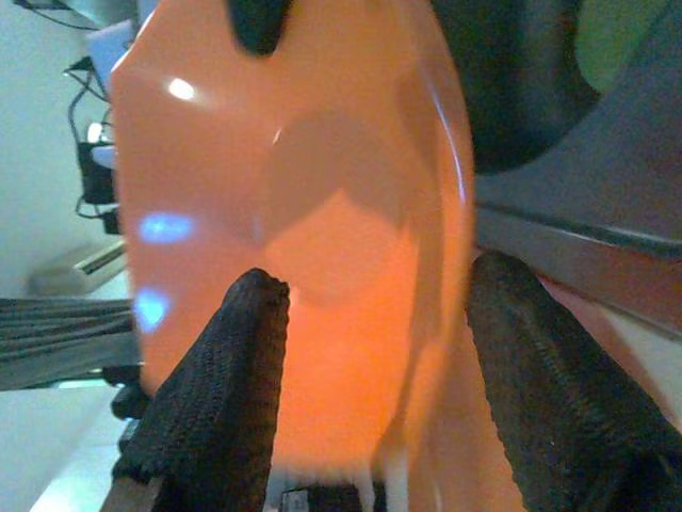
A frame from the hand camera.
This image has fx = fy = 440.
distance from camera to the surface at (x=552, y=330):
2.7 inches
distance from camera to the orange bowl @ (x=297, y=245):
7.6 inches
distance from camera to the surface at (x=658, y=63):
4.5 inches
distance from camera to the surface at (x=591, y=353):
2.6 inches
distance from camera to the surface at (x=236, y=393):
2.5 inches
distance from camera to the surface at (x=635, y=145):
4.8 inches
